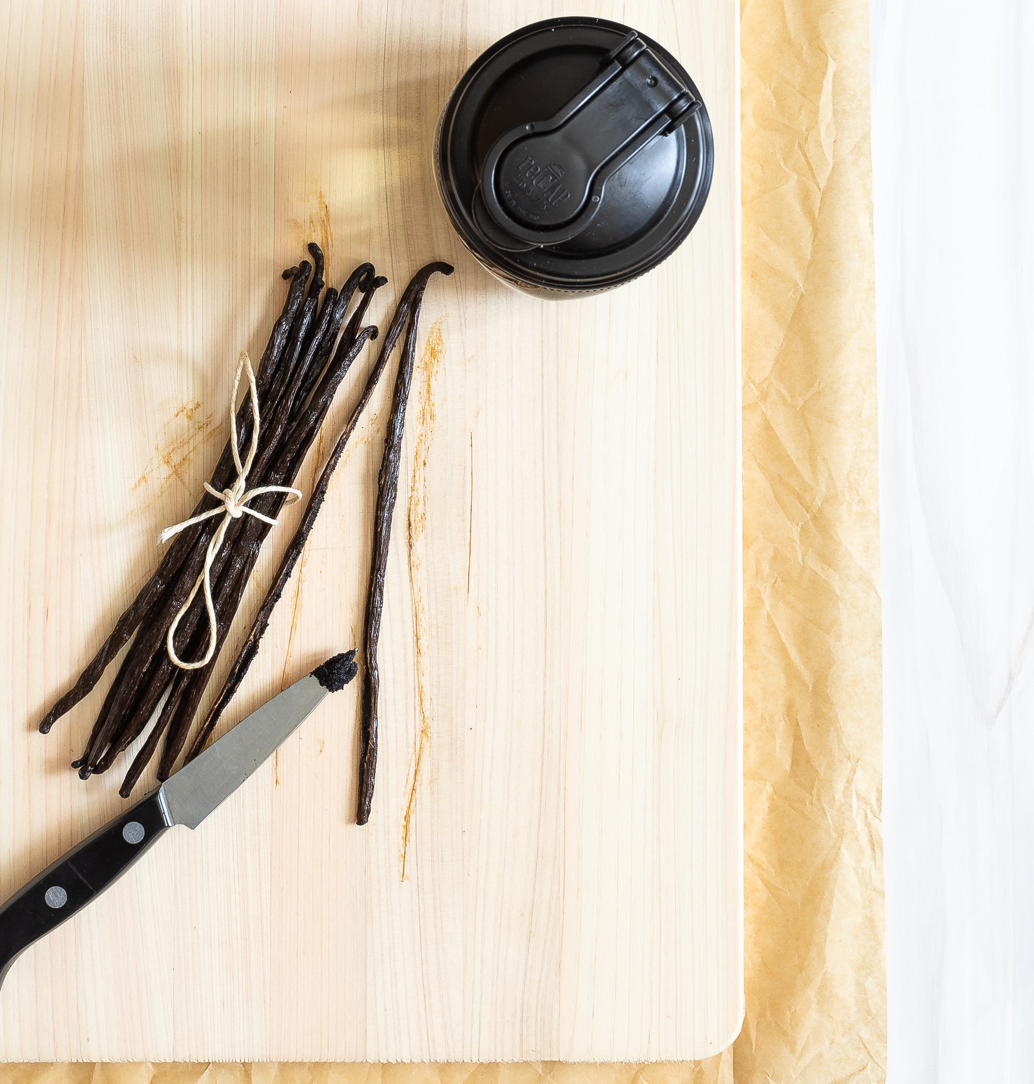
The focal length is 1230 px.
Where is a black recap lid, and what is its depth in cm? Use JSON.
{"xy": [573, 155], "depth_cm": 32.4}
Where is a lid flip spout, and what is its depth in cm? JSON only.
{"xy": [578, 150], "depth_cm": 32.4}
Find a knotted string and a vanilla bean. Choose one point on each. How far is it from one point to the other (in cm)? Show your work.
Knotted string: at (227, 513), depth ~ 37.2 cm
Vanilla bean: at (386, 528), depth ~ 38.3 cm
Offset in the image plane ~ 4.7 cm
Depth offset = 38.3 - 37.2 = 1.1 cm
Distance = sqrt(offset in the image plane**2 + depth offset**2) = sqrt(4.7**2 + 1.1**2) = 4.8 cm
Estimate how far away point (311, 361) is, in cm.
38.0
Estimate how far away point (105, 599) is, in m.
0.384
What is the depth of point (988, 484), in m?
0.435
